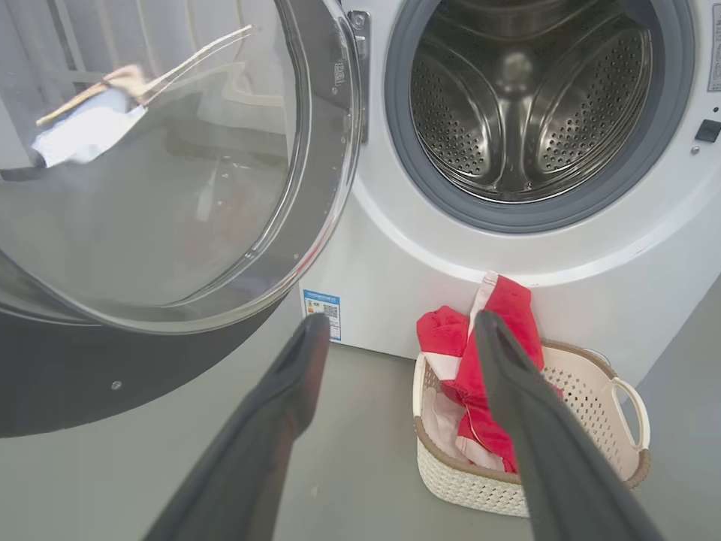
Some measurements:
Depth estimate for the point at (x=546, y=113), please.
Roughly 71.4 centimetres.
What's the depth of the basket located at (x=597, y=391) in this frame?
Depth: 51.0 centimetres.
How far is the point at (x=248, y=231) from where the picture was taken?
Roughly 37.1 centimetres from the viewpoint.
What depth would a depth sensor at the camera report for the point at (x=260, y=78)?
It's about 33.2 centimetres away.
